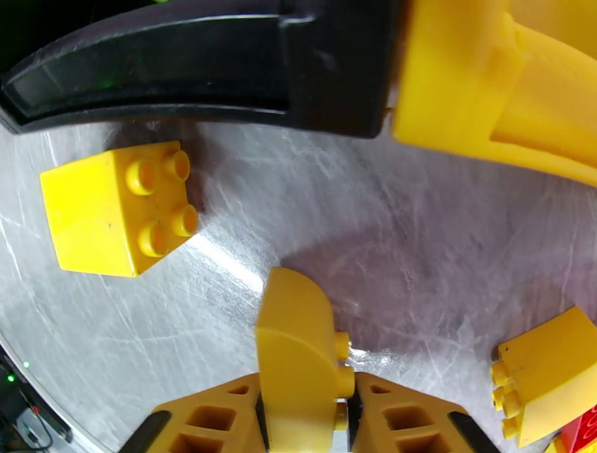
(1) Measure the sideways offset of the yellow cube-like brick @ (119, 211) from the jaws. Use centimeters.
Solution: Approximately 4.6 cm to the left.
